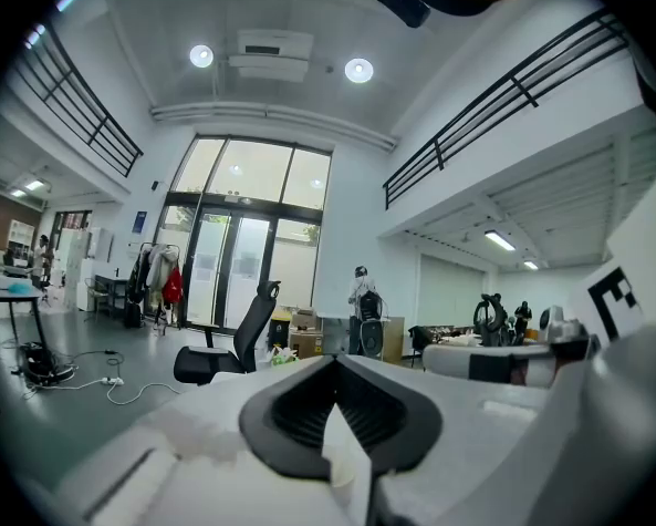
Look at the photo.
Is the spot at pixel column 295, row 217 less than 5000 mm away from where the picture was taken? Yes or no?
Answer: yes
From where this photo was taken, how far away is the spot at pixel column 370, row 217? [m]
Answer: roughly 3.351 m
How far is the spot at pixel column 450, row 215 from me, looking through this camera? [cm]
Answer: roughly 236.1 cm
